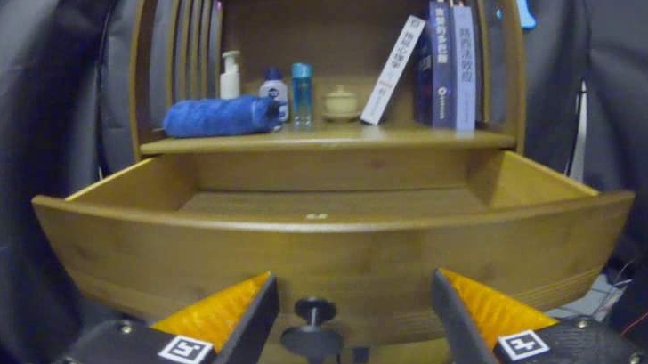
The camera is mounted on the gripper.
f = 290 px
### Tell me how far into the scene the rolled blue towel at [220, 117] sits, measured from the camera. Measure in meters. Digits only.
0.396

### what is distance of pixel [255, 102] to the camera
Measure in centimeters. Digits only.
40.9

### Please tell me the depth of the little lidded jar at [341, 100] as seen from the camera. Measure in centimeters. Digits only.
56.9

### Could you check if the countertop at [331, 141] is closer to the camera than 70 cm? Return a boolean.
true

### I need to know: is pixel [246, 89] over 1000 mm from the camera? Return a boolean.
false

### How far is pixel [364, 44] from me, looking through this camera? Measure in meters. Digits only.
0.624

